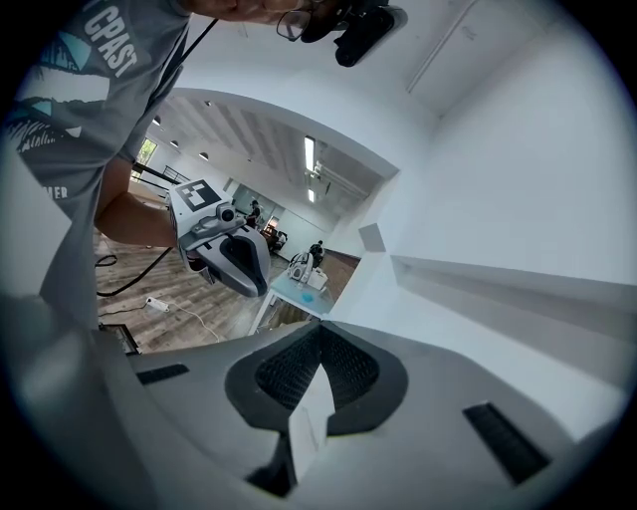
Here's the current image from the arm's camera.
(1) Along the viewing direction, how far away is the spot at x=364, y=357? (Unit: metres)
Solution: 0.07
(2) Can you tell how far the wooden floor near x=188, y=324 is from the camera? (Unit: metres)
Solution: 1.10
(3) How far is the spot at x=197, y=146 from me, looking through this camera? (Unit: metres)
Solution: 4.57
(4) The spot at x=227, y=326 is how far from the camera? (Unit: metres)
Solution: 1.43
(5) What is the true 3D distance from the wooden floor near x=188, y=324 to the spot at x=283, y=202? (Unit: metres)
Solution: 4.53
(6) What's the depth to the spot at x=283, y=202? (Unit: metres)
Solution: 4.93
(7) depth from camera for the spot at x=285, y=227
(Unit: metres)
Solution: 4.94
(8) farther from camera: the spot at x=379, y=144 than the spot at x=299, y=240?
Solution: nope
